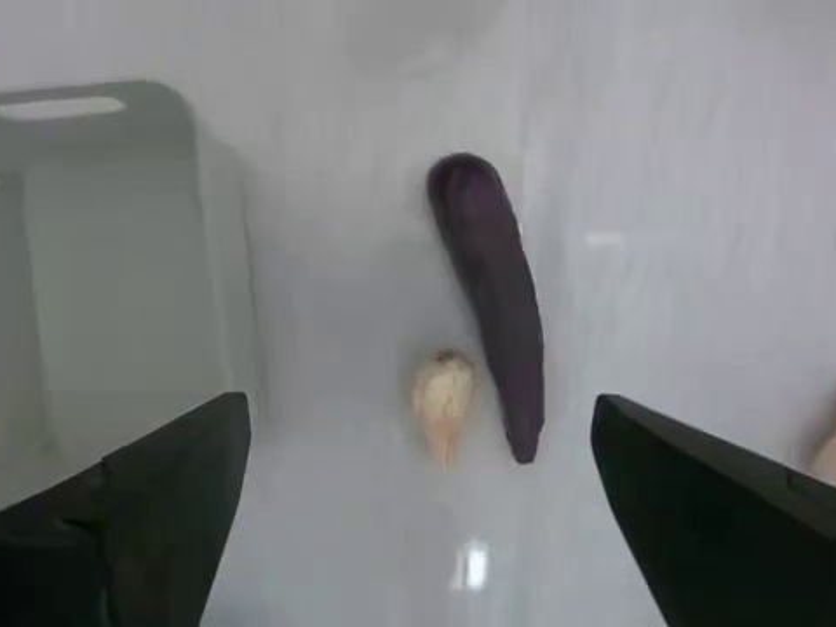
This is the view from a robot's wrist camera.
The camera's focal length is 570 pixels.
how far to the eggplant at <493, 296> from the fingertips
1. 51.9 cm 2. 30.4 cm 3. 10.5 cm 4. 17.8 cm
-> 4
How far forward must the end effector still travel before its fingertips draw level with the garlic bulb at <444, 404>?
1. 28.8 cm 2. 15.4 cm
-> 2
how much left or right till im lined up with the garlic bulb at <444, 404>
1. right: 2.6 cm 2. left: 2.6 cm
-> 1
